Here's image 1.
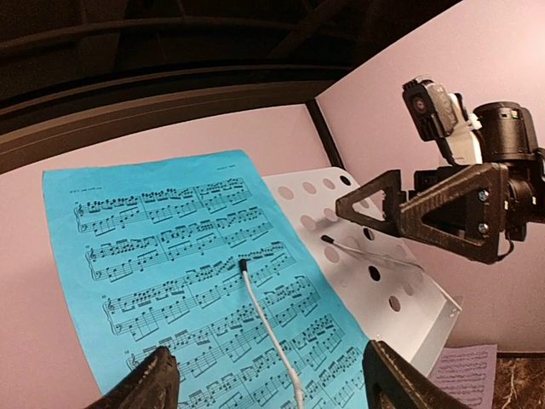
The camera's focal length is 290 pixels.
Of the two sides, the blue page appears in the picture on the left.
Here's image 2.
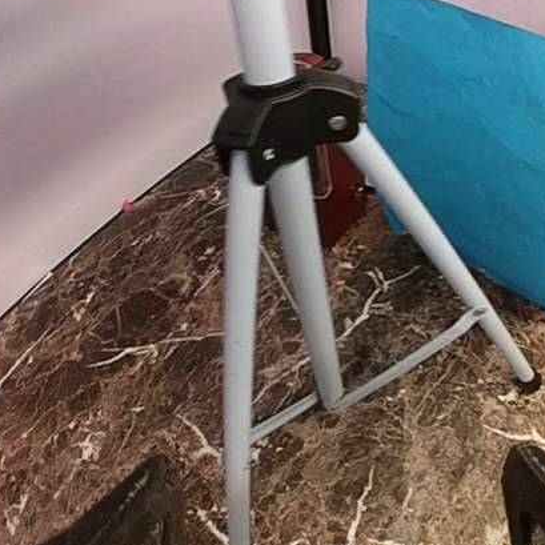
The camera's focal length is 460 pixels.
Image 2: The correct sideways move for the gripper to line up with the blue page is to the right.
